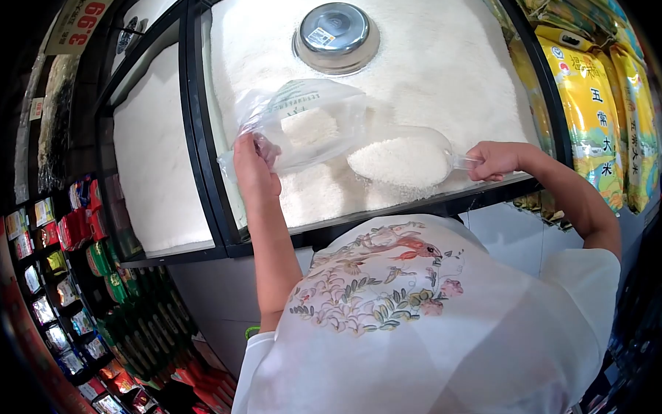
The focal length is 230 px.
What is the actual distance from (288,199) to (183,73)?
0.427 m

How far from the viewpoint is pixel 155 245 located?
29.41 inches

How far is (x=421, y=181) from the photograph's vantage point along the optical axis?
1.138ft

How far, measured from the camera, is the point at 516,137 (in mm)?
379

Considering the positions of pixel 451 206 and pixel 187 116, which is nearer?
pixel 451 206

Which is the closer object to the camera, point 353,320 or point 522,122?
point 353,320

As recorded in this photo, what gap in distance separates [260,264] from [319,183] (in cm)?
24.1

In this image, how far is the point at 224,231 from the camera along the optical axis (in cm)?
45.8

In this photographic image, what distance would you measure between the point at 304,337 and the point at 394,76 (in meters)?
0.491

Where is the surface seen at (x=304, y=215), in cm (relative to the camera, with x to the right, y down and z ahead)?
(-5.8, 1.9, 49.7)

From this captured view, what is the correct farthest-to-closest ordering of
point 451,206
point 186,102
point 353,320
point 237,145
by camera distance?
point 186,102, point 451,206, point 237,145, point 353,320

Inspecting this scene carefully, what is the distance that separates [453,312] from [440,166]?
0.830 ft

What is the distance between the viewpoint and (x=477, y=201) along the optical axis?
338 mm

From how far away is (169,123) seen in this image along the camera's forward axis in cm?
61.9

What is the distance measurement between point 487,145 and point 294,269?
37.2 cm

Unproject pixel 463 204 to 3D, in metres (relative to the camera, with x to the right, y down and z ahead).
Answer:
(0.230, -0.004, 0.345)

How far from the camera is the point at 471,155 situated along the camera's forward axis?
0.316 m

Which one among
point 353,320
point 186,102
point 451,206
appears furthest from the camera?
point 186,102

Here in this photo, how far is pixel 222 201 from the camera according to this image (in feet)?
1.509

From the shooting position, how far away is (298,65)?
44.2 centimetres

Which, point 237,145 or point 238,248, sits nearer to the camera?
point 237,145

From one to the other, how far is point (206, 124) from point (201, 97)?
0.071m

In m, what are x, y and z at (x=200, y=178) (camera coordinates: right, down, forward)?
(-0.289, -0.063, 0.441)
